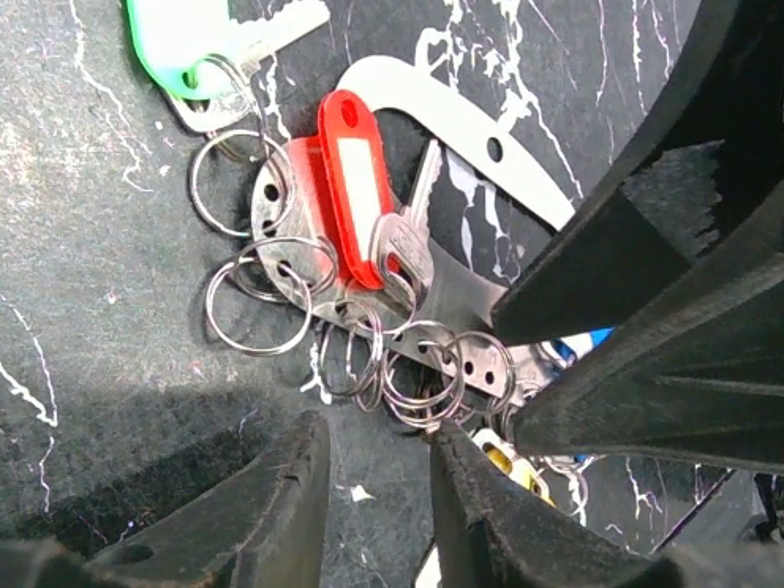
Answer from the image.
1. From this vantage point, how far off is the silver key at 258,37, in inches?
6.2 inches
2. Approach-axis distance from fingertips to the red tag at 346,120, please. Answer in inches.
2.8 inches
3. How far left/right must the TCP travel to sit in line with the silver key at 258,37, in inches?
left 1.1 inches
4. How far must the arm move sideways so the gripper is aligned with the green tag at 188,5, in inches?
left 1.6 inches
